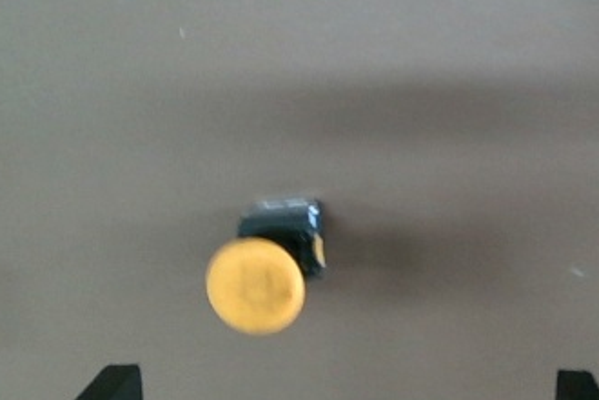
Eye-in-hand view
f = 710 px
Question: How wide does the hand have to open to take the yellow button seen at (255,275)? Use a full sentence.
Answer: In reality, the yellow button seen at (255,275) is 39 millimetres wide.

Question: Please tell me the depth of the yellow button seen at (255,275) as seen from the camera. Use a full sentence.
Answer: The camera sees the yellow button seen at (255,275) at a depth of 278 millimetres.

